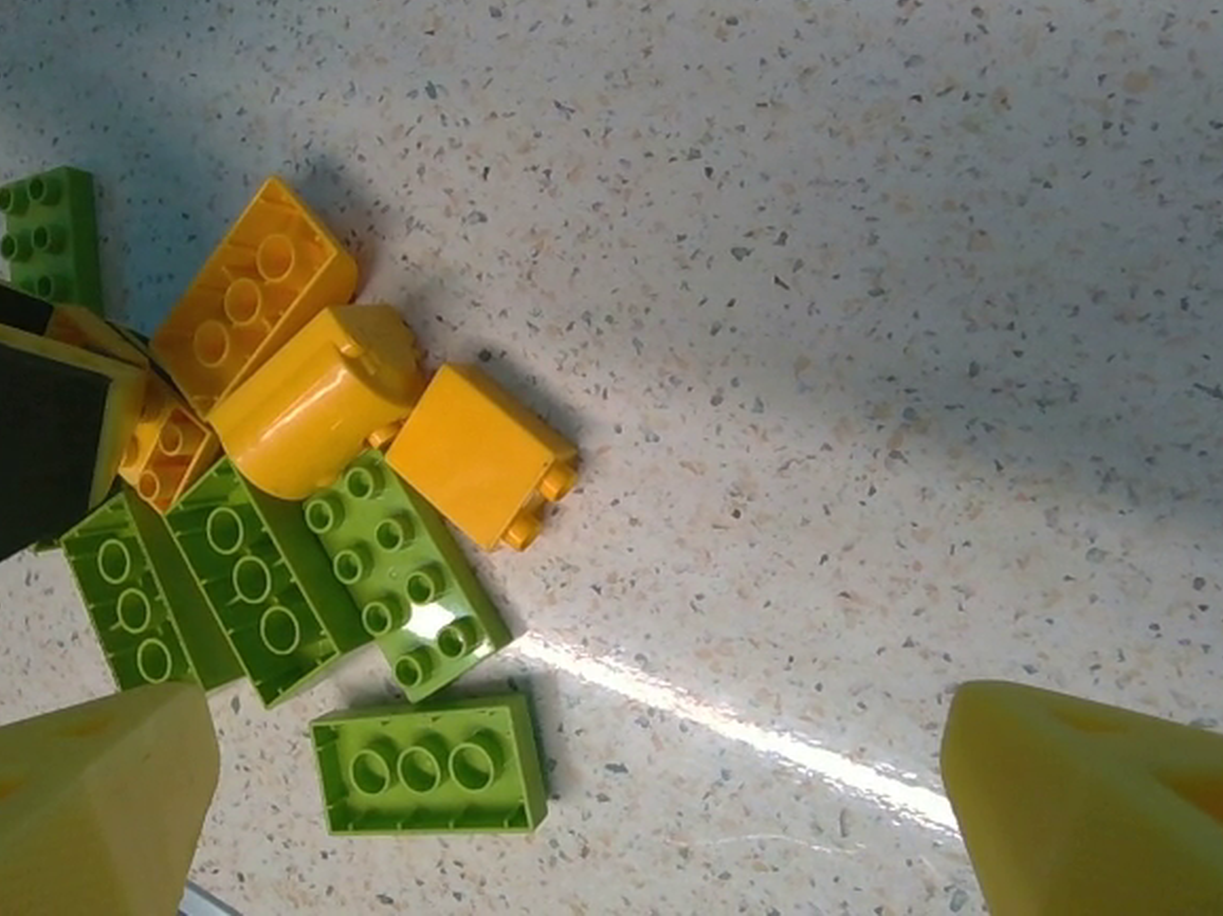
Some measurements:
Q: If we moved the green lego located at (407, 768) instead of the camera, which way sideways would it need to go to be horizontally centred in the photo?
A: right
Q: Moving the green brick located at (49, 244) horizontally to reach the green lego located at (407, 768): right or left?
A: right
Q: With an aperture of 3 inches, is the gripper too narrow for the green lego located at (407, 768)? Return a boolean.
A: false
